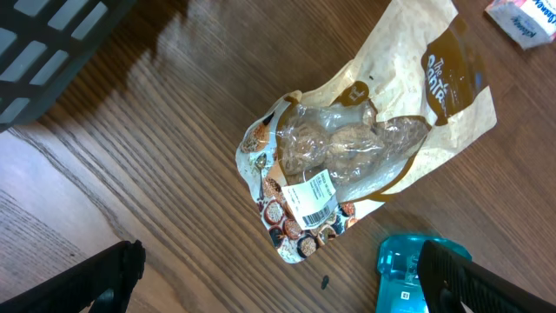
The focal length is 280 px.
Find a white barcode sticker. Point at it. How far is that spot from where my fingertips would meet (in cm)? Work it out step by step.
Where the fingertips would meet: pixel (276, 257), depth ≈ 9.5 cm
White barcode sticker: pixel (309, 196), depth ≈ 21.6 cm
Ahead = object depth − fingertip depth = 21.6 − 9.5 = 12.1 cm
Right of the fingertips ≈ 2.4 cm
Down from the fingertips ≈ -0.4 cm
Distance = √(ahead² + right² + down²) = √(12.1² + 2.4² + (-0.4)²) = 12.3 cm
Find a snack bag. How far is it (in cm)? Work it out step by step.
Position in the image: (348, 139)
Edge pixels: (253, 196), (468, 46)
Span in pixels = √((468 − 253)² + (196 − 46)²) = 262 px
Actual span ≈ 20.2 cm
Depth = focal length × actual span / span in pixels = 280 × 20.2 / 262 = 21.6 cm
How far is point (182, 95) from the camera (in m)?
0.224
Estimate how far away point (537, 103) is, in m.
0.266
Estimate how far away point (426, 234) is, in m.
0.264
